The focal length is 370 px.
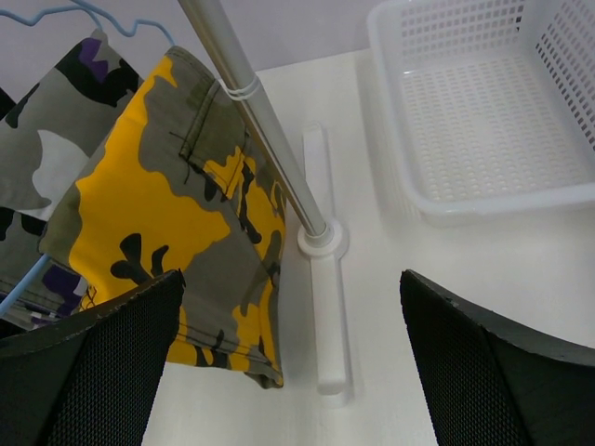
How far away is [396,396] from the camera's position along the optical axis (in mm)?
360

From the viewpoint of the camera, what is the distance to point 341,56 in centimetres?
62.4

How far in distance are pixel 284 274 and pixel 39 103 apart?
29.9 centimetres

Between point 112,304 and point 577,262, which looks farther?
point 577,262

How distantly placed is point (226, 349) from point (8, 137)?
0.238 m

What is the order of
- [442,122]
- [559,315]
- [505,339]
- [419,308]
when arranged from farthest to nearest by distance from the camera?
[442,122] → [559,315] → [419,308] → [505,339]

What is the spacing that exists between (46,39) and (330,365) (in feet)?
2.215

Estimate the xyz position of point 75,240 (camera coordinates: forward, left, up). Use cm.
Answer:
(19.1, 11.7, -0.7)

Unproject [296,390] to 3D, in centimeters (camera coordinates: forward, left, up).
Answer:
(38.5, 0.1, -17.5)

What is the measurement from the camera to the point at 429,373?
11.5 centimetres

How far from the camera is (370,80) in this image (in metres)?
0.580

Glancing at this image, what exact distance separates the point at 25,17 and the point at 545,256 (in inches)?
31.48

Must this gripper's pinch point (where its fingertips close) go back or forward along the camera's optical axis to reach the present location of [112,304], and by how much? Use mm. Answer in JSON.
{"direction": "back", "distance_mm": 47}

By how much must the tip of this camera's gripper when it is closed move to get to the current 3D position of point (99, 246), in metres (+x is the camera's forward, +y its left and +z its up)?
(0.054, 0.107, 0.009)

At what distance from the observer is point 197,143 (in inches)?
11.91

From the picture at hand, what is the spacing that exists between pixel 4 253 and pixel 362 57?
56.4cm

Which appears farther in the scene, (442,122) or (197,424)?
(442,122)

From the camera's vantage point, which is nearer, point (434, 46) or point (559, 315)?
point (559, 315)

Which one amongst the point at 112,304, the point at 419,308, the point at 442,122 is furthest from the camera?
the point at 442,122

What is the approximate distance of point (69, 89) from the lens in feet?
1.058

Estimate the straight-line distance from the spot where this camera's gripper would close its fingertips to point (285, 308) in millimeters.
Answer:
292

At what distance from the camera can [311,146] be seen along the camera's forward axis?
0.517 meters

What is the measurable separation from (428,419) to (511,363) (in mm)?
325

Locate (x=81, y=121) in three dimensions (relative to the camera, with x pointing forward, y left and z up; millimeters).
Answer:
(325, 194, 94)

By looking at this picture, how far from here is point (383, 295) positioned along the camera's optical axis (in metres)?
0.411

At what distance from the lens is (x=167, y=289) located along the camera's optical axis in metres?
0.132

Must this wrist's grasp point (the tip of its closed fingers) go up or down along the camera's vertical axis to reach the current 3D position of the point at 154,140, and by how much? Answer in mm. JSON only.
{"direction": "up", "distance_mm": 82}
